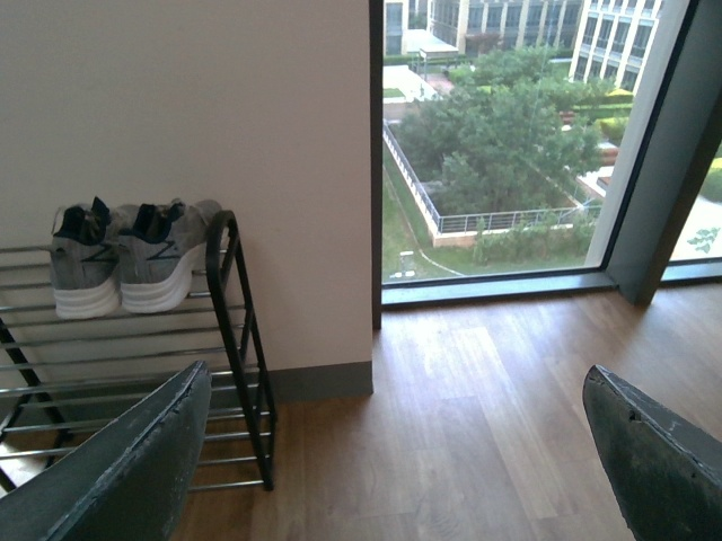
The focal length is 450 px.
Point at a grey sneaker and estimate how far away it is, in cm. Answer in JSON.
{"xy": [164, 245], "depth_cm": 55.6}
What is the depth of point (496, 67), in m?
1.00
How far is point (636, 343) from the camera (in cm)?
123.7
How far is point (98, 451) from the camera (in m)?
0.07
